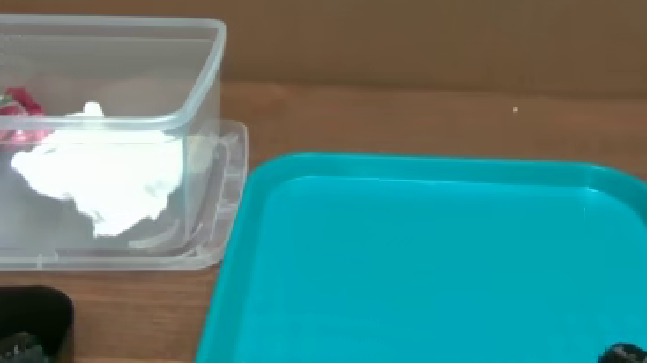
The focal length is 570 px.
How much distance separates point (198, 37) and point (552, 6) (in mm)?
348

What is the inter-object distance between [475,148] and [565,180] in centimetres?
8.5

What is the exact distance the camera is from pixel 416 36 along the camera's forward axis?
0.584m

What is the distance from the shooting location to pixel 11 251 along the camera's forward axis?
0.365 metres

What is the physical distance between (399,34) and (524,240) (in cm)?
27.8

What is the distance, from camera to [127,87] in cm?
48.3

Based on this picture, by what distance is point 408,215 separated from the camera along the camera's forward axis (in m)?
0.415

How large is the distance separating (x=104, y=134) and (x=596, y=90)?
0.511 meters

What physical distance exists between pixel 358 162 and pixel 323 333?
0.168m

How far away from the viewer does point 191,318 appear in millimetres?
328

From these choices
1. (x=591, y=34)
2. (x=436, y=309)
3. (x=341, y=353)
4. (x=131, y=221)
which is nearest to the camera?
(x=341, y=353)

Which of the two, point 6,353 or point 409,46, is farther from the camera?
point 409,46

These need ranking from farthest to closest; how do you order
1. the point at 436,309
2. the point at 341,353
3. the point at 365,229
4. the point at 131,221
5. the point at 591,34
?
the point at 591,34, the point at 365,229, the point at 131,221, the point at 436,309, the point at 341,353

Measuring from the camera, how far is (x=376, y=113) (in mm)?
564

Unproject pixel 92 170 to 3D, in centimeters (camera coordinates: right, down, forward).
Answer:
(-13.6, -0.7, 33.6)

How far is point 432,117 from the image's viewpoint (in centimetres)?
55.9

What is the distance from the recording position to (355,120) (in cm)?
54.8

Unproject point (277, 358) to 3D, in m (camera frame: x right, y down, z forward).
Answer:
(-0.024, 0.093, 0.305)

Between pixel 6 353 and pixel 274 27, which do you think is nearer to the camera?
pixel 6 353

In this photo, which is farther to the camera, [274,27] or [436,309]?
[274,27]

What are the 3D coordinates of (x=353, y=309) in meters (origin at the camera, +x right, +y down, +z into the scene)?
(0.017, 0.074, 0.336)

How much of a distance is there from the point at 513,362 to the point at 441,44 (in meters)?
0.370

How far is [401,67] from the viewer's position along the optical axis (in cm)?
60.5
